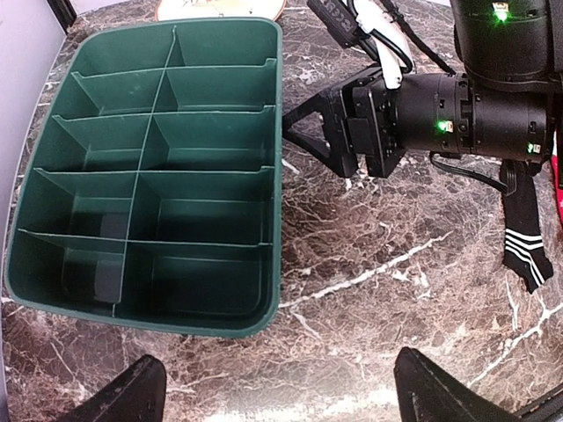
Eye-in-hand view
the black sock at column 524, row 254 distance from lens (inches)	11.4
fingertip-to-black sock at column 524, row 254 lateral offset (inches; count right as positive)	12.5
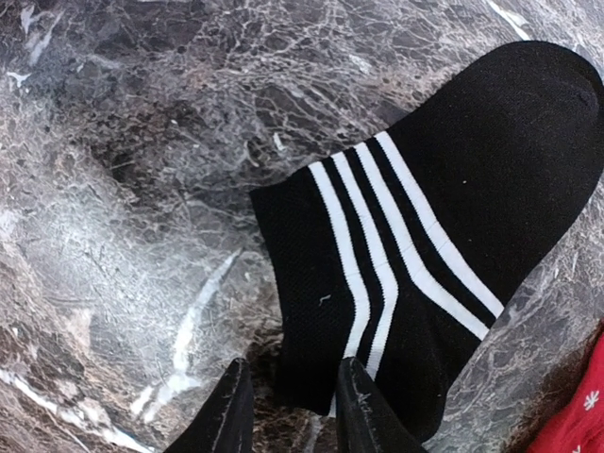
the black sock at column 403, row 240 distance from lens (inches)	3.7
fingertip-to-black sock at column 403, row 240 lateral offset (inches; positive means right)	1.3
